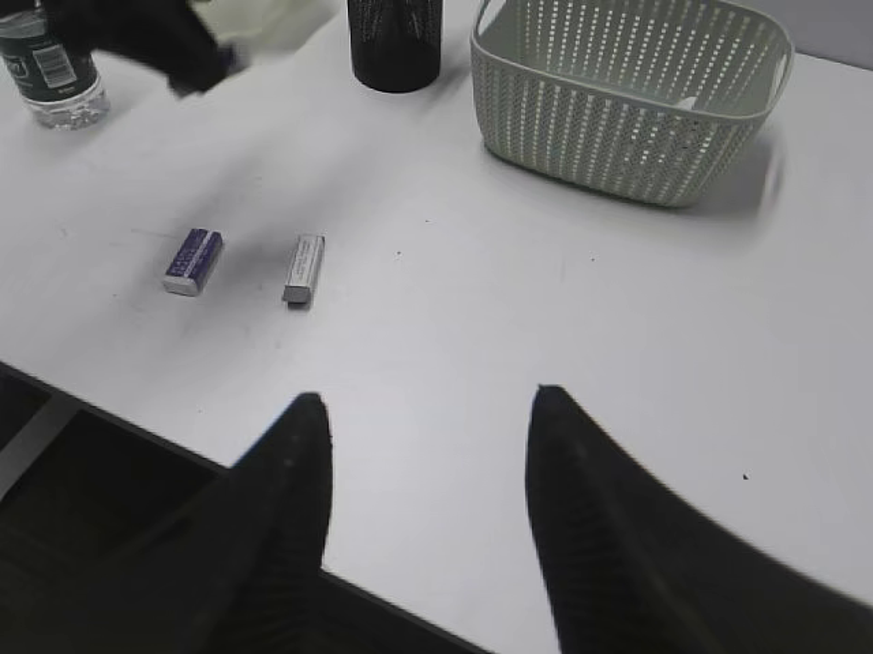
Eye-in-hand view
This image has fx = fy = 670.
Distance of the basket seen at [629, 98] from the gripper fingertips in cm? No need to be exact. I estimate 34 cm.
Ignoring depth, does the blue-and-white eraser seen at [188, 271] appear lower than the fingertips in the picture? No.
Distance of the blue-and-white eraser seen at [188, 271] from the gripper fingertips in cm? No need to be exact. I estimate 34 cm.
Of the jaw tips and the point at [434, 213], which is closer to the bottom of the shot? The jaw tips are nearer the bottom of the shot than the point at [434, 213].
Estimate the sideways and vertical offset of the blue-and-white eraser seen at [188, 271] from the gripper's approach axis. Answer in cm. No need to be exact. Move the gripper 15 cm left and 8 cm down.
